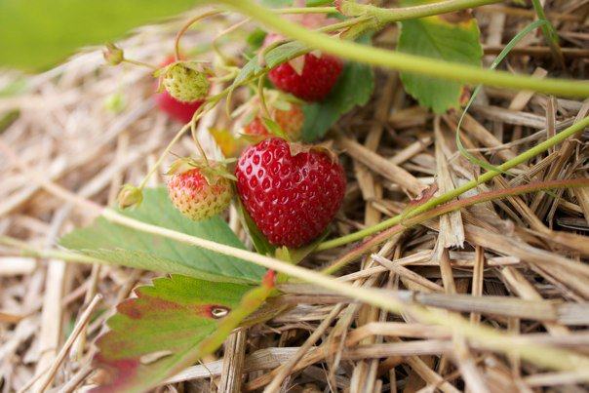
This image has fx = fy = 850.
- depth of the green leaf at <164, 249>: 27 cm
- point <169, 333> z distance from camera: 22 cm
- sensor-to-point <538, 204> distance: 24 cm
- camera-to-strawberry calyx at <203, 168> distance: 25 cm
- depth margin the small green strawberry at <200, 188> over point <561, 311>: 5 cm
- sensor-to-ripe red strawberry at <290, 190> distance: 25 cm
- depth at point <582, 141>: 24 cm
